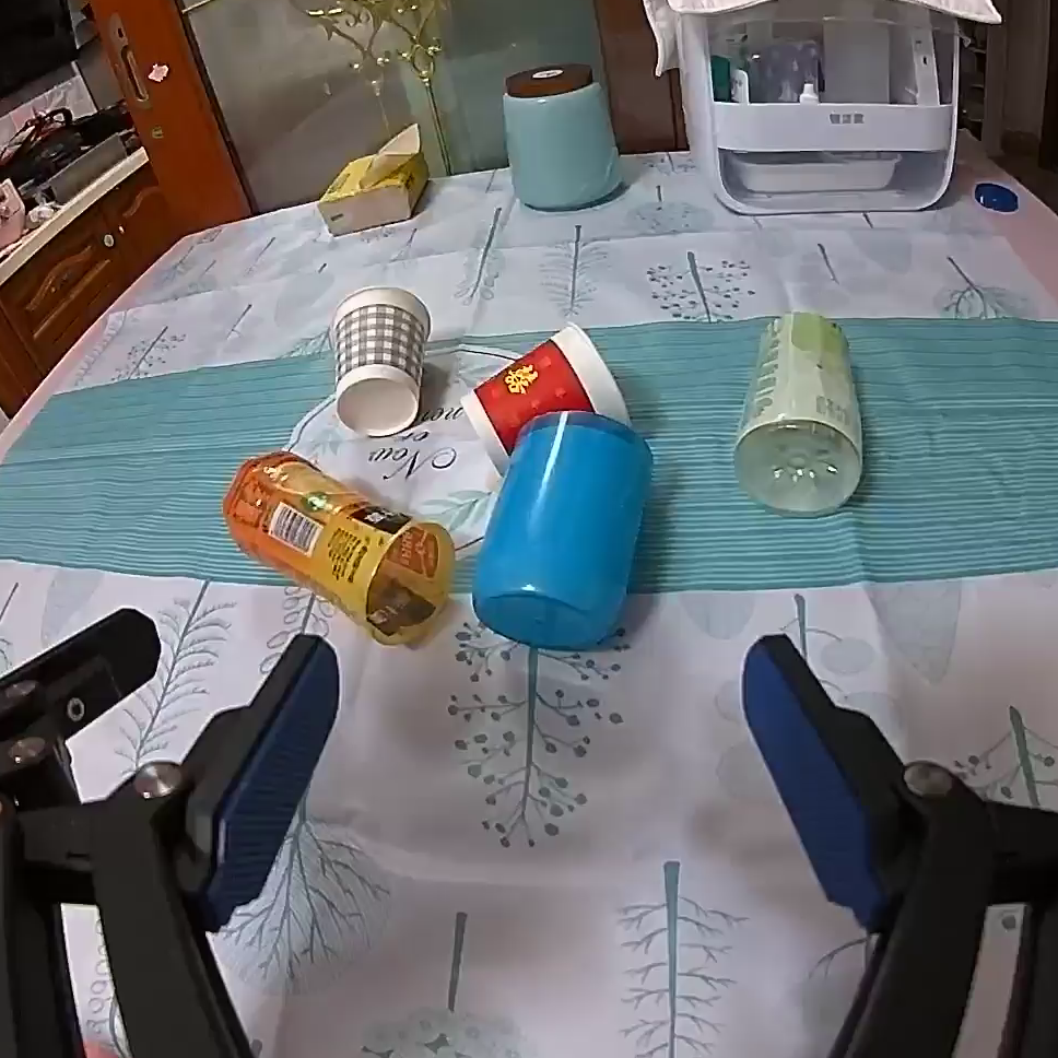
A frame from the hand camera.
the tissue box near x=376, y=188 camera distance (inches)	26.3
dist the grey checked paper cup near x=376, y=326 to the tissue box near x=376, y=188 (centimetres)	33.2
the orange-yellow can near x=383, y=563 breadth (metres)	0.051
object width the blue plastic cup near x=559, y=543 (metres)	0.066
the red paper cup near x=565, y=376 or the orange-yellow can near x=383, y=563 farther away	red paper cup
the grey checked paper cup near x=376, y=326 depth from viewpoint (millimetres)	421
